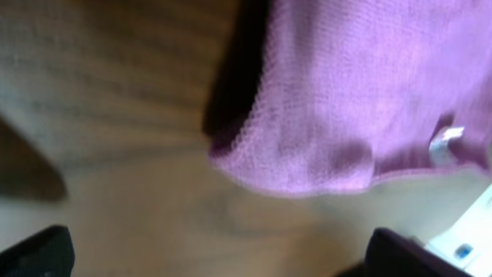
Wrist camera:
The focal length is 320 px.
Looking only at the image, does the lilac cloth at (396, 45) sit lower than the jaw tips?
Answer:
no
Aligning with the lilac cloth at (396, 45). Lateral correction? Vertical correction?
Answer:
8.9 centimeters right; 4.1 centimeters up
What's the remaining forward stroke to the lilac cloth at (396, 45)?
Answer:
8.7 centimeters
